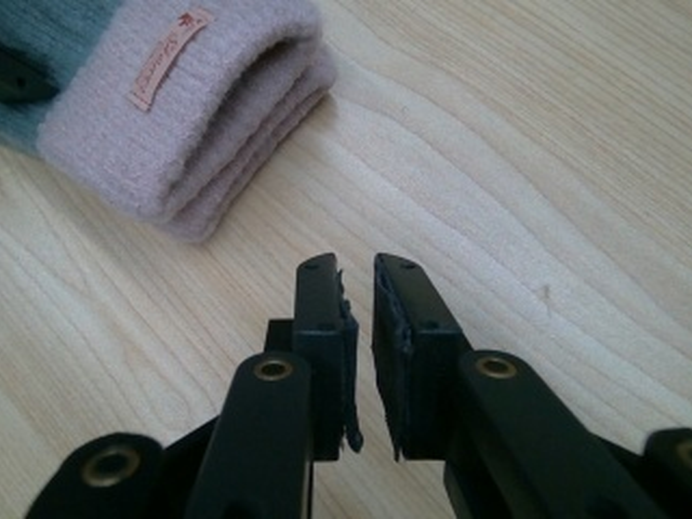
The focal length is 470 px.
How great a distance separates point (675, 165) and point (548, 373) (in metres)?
0.083

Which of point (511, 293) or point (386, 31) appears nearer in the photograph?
point (511, 293)

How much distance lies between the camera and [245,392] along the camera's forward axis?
0.207ft

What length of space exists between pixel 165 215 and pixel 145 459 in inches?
3.36

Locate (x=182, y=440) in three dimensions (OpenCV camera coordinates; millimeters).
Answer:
(-23, 25, 64)

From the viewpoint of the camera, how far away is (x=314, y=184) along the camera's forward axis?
0.511ft

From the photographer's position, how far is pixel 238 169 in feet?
0.467

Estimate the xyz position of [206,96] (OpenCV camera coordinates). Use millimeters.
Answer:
(-36, -42, 118)

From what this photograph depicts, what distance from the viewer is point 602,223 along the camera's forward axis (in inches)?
6.12

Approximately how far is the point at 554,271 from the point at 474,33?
90mm

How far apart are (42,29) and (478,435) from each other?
0.182 meters

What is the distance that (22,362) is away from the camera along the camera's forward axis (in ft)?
0.457

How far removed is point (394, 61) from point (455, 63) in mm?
21

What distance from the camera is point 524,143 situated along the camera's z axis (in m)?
0.162

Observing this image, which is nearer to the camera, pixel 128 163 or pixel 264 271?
pixel 128 163

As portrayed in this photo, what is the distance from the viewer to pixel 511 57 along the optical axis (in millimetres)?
170

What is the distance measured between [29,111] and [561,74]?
18.0 centimetres

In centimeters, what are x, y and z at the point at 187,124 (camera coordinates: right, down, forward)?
(-4.1, -3.5, 11.9)

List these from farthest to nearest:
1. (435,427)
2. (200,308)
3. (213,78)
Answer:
(200,308) > (213,78) > (435,427)

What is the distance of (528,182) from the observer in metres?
0.158

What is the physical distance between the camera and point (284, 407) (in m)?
0.060

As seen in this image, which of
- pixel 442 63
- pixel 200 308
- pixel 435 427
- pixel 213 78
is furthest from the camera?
pixel 442 63

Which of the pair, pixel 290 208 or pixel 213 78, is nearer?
pixel 213 78
